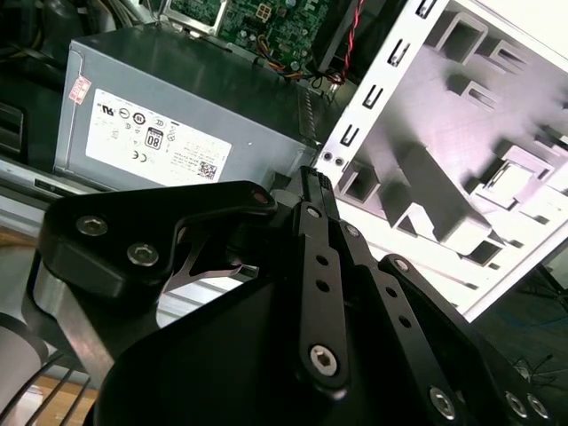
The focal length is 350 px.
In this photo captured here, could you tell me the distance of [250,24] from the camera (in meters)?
0.291

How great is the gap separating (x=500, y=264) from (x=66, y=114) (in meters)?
0.491

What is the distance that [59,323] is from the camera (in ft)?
0.255

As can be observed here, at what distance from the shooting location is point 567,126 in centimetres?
34.4

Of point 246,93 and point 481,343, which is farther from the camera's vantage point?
point 246,93

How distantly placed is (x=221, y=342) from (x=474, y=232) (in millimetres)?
229

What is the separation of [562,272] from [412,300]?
1635 mm

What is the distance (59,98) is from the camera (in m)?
0.323

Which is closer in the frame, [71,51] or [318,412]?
[318,412]

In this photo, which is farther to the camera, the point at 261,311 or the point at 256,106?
the point at 256,106

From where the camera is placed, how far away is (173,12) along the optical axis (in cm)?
28.5

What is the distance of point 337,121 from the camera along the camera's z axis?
0.585ft

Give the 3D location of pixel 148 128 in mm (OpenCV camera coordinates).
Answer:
(-76, -47, 197)

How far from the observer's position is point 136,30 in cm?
23.5

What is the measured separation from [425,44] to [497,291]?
0.348 metres

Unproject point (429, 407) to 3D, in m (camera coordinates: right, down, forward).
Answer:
(0.026, 0.035, 0.062)

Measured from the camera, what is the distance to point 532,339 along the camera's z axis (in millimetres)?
1786

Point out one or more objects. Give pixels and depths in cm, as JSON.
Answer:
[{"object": "computer case", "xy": [373, 98], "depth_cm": 17.1}]
